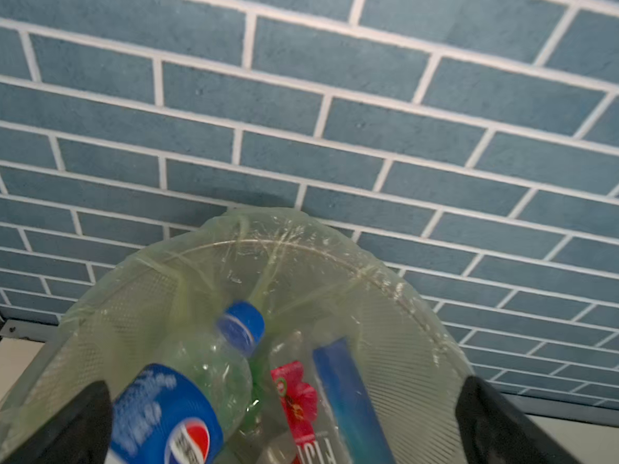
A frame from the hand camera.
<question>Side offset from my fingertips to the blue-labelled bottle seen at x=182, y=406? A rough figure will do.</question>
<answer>Roughly 48 millimetres left for the blue-labelled bottle seen at x=182, y=406.</answer>
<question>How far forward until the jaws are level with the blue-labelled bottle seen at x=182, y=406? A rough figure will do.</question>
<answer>About 51 millimetres along the axis.</answer>
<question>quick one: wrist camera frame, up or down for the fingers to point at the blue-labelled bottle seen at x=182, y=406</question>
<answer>The answer is down.</answer>
